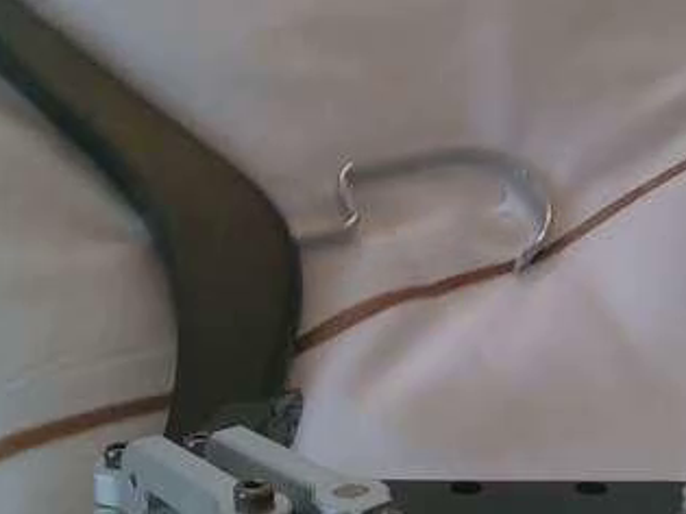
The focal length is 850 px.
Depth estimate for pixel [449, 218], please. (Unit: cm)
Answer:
About 30.3 cm.
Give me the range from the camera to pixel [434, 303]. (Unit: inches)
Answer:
About 11.1 in.
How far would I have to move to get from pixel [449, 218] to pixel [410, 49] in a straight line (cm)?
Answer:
About 7.6 cm.
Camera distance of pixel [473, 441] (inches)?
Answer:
About 9.8 in.
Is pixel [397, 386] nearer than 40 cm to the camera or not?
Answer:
Yes.
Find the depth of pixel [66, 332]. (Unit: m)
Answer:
About 0.263 m.
